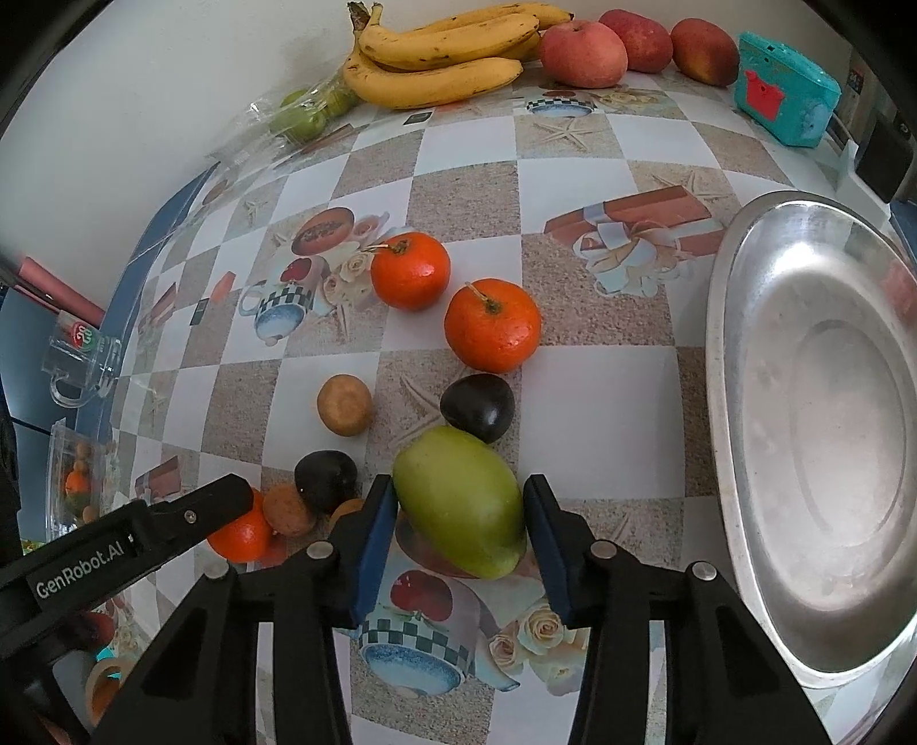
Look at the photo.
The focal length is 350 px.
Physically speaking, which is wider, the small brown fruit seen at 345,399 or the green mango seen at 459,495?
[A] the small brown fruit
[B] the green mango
[B]

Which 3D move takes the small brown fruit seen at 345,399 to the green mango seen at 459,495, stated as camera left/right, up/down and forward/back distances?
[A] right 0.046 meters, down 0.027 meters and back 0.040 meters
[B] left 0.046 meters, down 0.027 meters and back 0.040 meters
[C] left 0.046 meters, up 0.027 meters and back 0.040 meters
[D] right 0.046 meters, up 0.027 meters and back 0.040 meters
[A]

